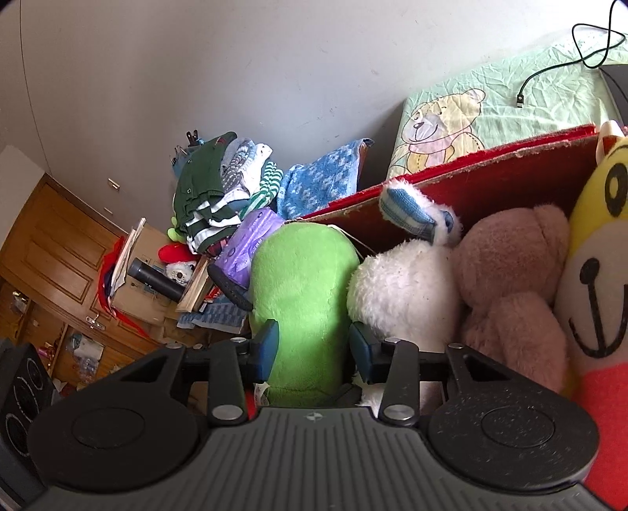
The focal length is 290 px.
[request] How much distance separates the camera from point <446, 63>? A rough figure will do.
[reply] 16 in
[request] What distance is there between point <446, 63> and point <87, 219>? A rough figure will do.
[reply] 101 in
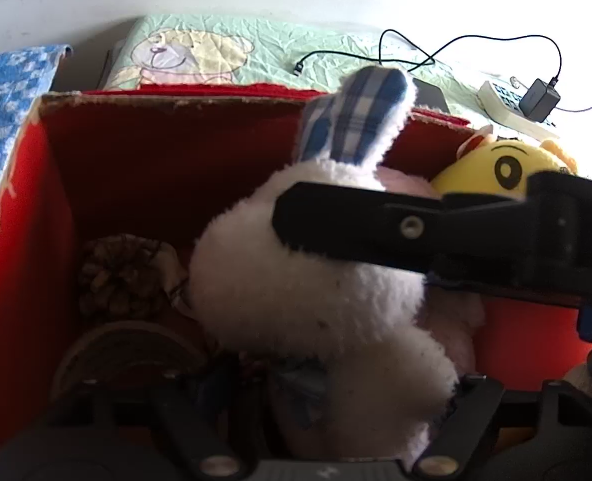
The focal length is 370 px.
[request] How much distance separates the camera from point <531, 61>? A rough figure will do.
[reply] 24 in
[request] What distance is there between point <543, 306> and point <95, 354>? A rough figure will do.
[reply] 8 in
